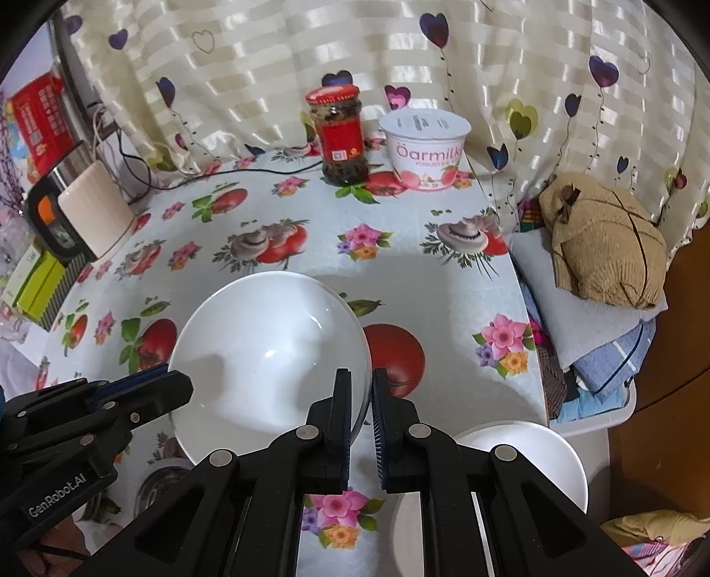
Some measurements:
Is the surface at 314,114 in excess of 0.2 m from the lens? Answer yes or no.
yes
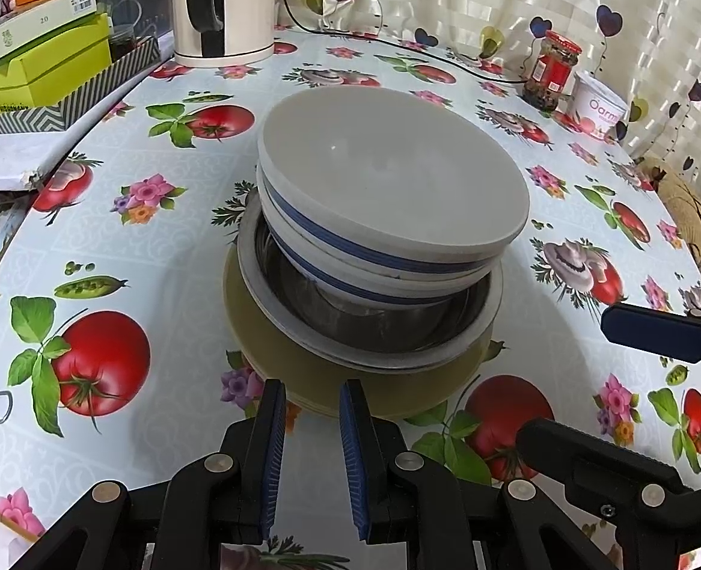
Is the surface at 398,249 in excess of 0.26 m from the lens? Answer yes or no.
no
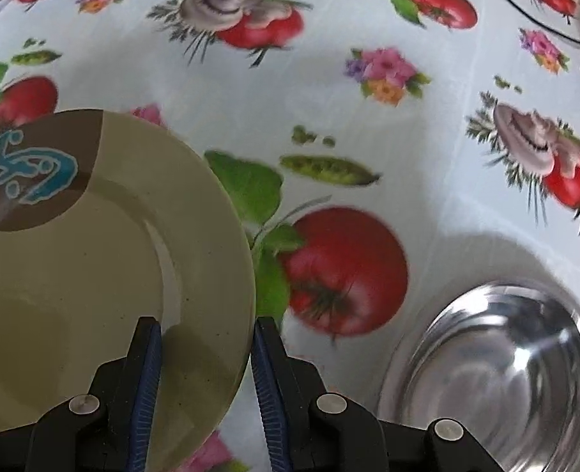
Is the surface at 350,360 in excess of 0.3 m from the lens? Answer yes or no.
no
